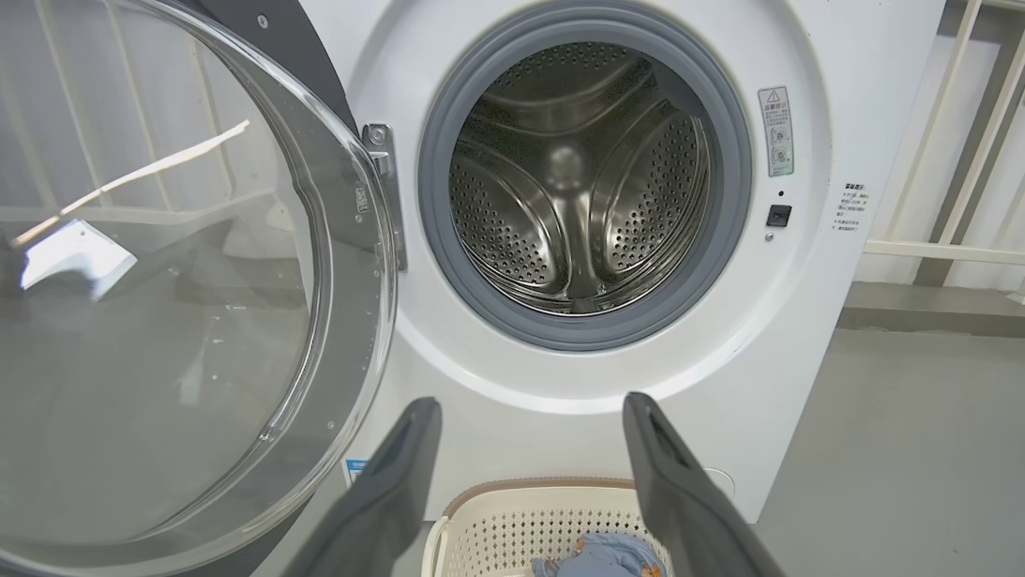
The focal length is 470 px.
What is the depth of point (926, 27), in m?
0.372
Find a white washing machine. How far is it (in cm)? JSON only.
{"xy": [647, 280], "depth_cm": 51.3}
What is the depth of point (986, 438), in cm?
87.1
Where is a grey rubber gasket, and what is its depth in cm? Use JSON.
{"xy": [539, 24], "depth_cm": 38.0}
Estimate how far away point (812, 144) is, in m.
0.428
